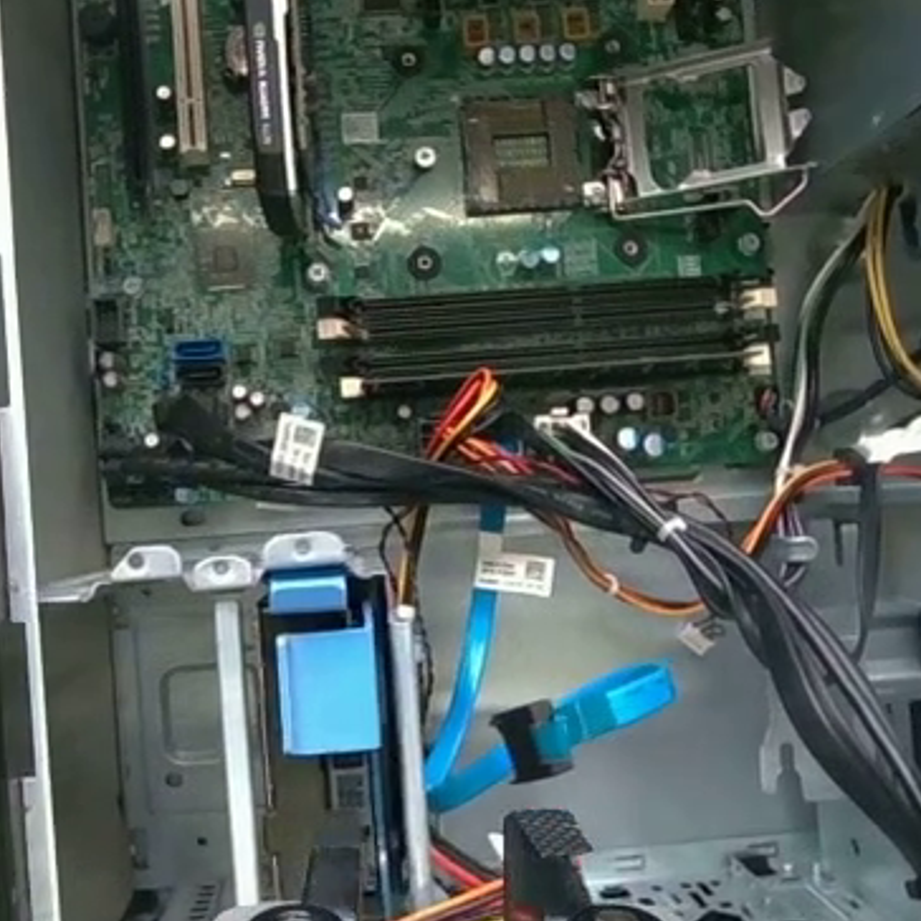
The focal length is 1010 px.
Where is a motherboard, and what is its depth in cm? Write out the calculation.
Location: (375, 99)
Edges: (87, 164), (765, 164)
Apparent size = 765 - 87 = 678 px
Physical size ≈ 24.1 cm
Depth = focal length × physical size / apparent size = 1010 × 24.1 / 678 = 35.9 cm
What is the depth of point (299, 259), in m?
0.36
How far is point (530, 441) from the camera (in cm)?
31.2
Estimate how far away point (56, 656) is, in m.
0.30
